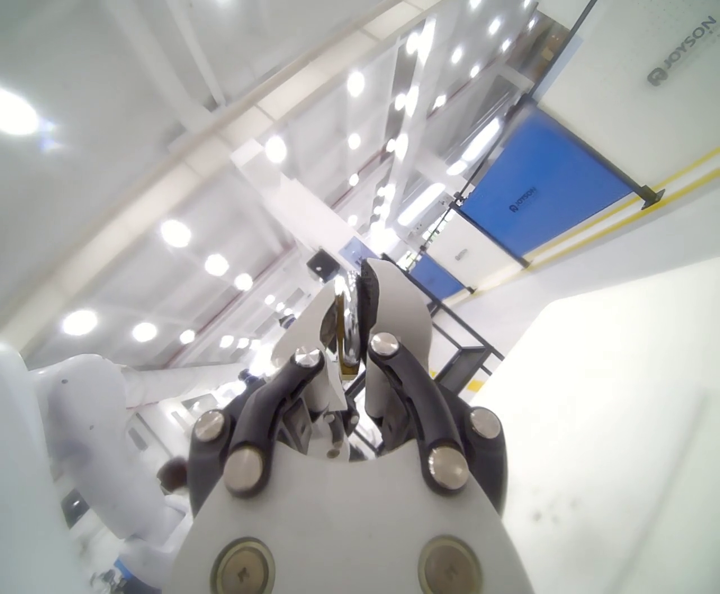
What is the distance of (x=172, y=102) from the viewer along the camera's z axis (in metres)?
2.240

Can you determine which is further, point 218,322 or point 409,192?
point 409,192

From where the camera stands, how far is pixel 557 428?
35.4 centimetres

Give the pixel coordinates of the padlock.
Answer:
(344, 332)

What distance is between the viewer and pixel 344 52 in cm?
278.3

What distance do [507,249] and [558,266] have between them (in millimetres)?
811

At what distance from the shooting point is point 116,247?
2.369m

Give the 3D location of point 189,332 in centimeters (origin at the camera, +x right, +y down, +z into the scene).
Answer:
(-297.4, 83.9, 476.5)

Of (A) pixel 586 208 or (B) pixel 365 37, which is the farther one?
(B) pixel 365 37

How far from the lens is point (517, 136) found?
2.147 meters

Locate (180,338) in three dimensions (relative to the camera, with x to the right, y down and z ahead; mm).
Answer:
(-3063, 920, 4659)

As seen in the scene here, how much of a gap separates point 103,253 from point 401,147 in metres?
4.287

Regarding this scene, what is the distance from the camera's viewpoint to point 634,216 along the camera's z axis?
5.931 ft

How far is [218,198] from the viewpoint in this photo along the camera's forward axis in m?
3.242

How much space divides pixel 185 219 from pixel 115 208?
0.721 m

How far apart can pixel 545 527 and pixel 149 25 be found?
123.10 inches

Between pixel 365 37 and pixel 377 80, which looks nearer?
pixel 365 37

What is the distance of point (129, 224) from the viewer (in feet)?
7.896
